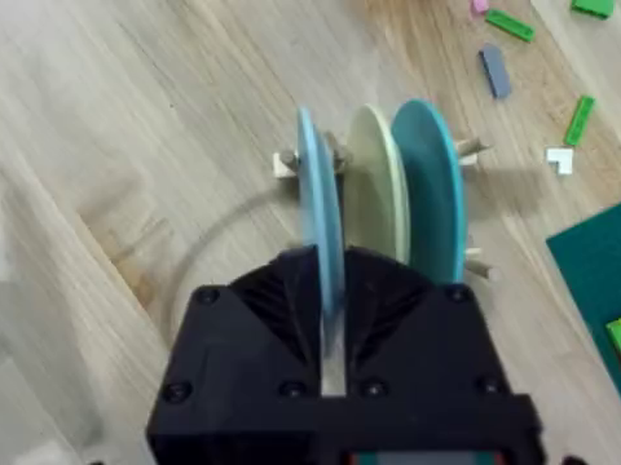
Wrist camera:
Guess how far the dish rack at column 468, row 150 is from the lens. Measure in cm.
Its depth is about 26.4 cm.

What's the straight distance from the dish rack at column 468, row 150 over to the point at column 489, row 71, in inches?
2.6 in or so.

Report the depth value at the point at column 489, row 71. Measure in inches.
The point at column 489, row 71 sits about 11.5 in away.

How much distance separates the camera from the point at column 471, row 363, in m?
The depth is 0.118 m.

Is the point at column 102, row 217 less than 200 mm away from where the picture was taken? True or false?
False

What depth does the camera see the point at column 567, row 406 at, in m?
It's about 0.309 m away.

